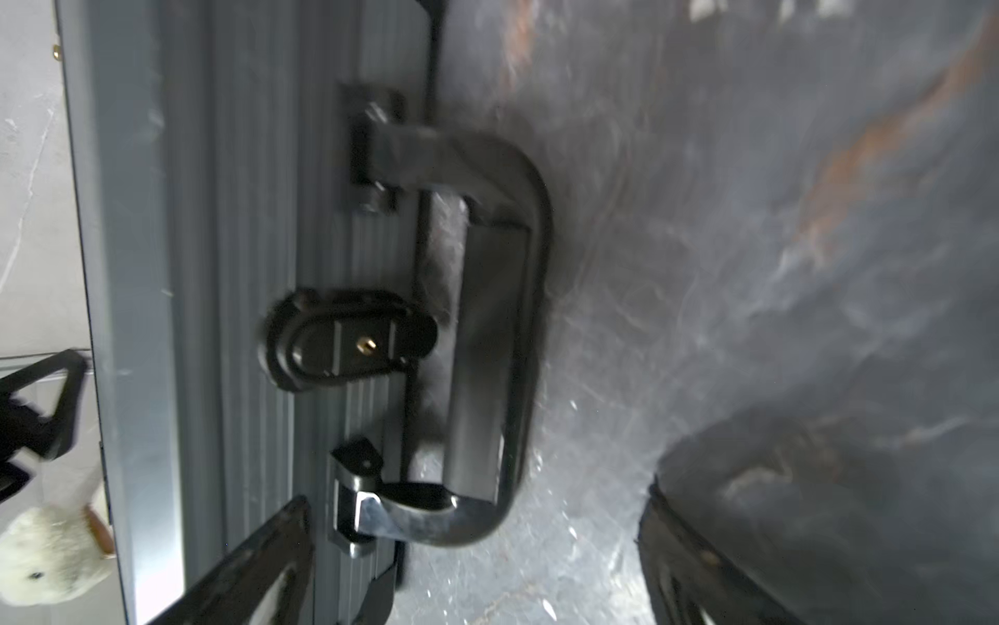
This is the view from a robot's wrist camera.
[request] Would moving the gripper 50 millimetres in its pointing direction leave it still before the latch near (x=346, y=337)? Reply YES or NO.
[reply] NO
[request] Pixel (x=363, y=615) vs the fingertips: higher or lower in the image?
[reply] lower
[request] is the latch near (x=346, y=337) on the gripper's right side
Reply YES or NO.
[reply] NO
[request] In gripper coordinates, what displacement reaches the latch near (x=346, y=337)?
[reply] 48 millimetres to the left, 28 millimetres up and 39 millimetres forward
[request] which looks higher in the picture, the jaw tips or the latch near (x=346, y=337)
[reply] the latch near (x=346, y=337)
